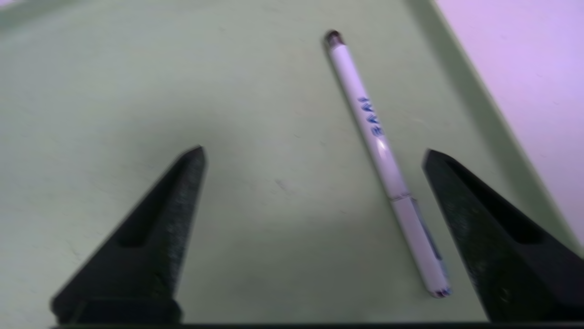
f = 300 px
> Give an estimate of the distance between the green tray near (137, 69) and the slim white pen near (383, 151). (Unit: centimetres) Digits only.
14.3
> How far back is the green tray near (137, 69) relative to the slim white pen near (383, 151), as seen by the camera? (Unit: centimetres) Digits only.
2.4
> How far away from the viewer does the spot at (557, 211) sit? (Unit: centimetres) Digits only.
13.6
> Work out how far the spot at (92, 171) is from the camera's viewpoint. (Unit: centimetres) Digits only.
15.8
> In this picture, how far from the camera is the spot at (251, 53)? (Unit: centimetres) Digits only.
16.3
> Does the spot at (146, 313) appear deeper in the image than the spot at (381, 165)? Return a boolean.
False
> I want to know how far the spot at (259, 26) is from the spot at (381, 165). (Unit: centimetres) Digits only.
10.2
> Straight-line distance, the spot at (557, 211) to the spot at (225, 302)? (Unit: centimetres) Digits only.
16.3
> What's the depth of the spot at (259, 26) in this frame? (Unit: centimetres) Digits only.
16.5
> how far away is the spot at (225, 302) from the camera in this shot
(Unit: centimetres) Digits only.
14.2
